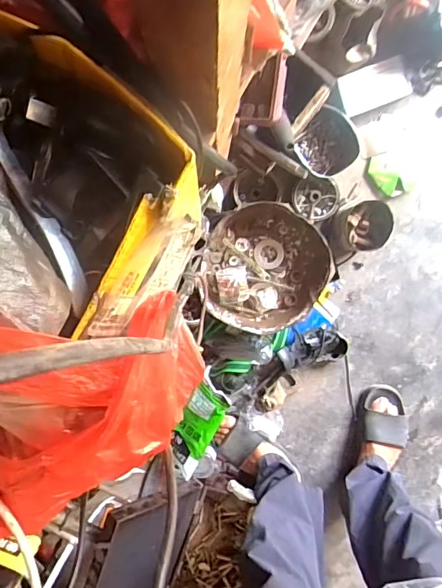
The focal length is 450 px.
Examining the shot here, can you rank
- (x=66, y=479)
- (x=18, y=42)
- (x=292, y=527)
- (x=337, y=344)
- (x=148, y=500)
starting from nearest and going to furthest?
1. (x=18, y=42)
2. (x=66, y=479)
3. (x=292, y=527)
4. (x=148, y=500)
5. (x=337, y=344)

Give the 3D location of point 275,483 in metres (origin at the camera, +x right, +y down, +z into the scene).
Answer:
(0.117, 0.410, 0.981)

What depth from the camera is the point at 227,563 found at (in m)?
1.122

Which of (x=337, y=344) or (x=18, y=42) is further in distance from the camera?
(x=337, y=344)

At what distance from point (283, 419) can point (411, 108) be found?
2.528 ft

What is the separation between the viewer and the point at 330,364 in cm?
107.5

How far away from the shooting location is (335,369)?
3.555 feet

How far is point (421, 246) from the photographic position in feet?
3.413

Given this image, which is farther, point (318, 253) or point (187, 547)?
point (187, 547)

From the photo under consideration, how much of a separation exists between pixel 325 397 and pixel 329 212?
0.440 m

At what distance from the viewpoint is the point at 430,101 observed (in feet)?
3.282

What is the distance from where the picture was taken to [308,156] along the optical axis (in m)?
0.929

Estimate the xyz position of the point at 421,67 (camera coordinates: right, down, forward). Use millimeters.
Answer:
(414, -467, 936)

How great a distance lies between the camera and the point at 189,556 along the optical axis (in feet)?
3.720

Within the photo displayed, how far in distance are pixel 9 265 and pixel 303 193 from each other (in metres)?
0.819

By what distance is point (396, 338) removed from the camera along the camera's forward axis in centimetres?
107.5

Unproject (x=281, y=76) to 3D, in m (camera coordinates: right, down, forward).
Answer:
(0.089, -0.321, 0.668)

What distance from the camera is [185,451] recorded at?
1.035 m

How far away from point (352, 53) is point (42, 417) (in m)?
0.877

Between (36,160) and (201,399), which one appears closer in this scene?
(36,160)

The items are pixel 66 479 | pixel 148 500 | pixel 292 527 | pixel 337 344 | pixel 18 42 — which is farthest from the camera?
pixel 337 344

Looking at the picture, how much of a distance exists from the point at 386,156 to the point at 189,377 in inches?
33.41

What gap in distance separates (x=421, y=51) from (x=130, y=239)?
88.1cm
